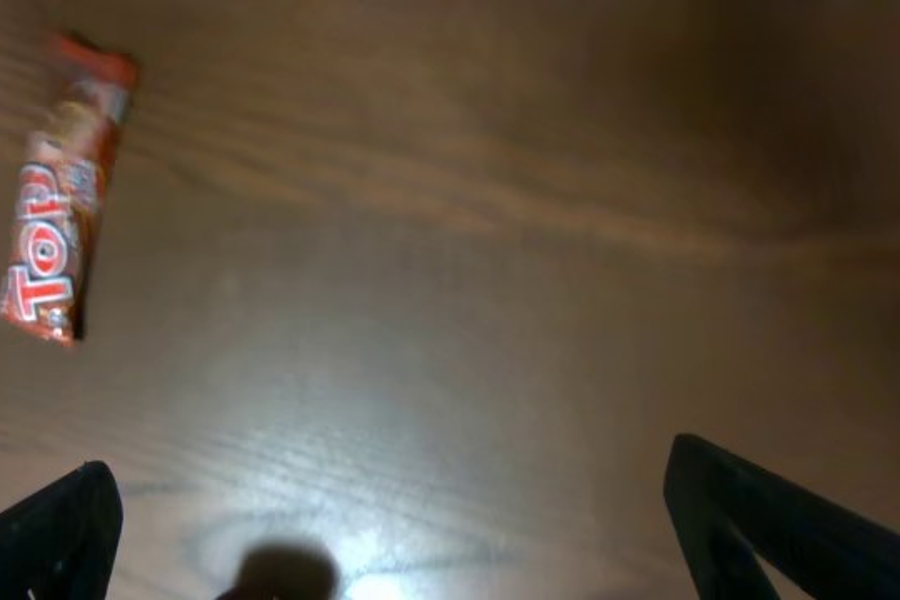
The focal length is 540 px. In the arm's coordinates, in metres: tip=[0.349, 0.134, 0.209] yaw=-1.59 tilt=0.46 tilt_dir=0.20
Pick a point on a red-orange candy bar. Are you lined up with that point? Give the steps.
Red-orange candy bar: pixel (72, 147)
Where the gripper would land: (420, 366)
Error right in the image ~ -0.200 m
Error up in the image ~ 0.127 m
Image right, in the arm's axes = (cos(yaw), sin(yaw)) = (cos(-1.59), sin(-1.59)) = (-0.019, -1.000)
Image up, in the arm's axes = (-sin(yaw), cos(yaw)) = (1.000, -0.019)
Move = error right * image right + error up * image up = -0.200 * (-0.019, -1.000) + 0.127 * (1.000, -0.019) = (0.131, 0.198) m
Goal = tip + move = (0.349, 0.134) + (0.131, 0.198) = (0.480, 0.332) m
Length of the move = sqrt(0.131**2 + 0.198**2) = 0.237 m
Lined up (within 0.02 m)? 0.237 >= 0.02, so no
